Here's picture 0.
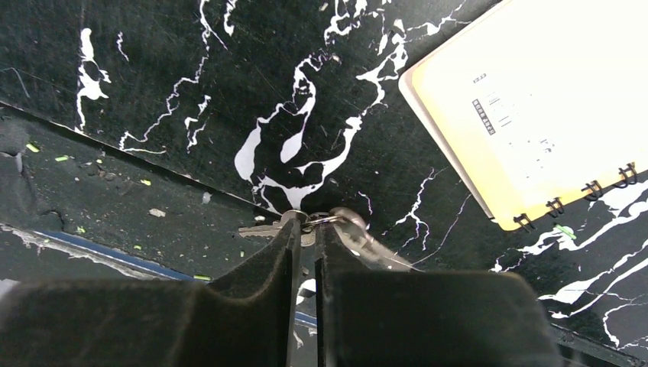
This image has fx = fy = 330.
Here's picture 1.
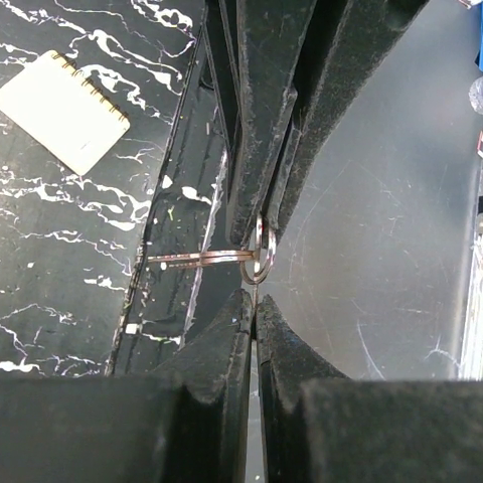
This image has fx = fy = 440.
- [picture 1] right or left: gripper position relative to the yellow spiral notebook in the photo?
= right
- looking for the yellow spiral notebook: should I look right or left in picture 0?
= right
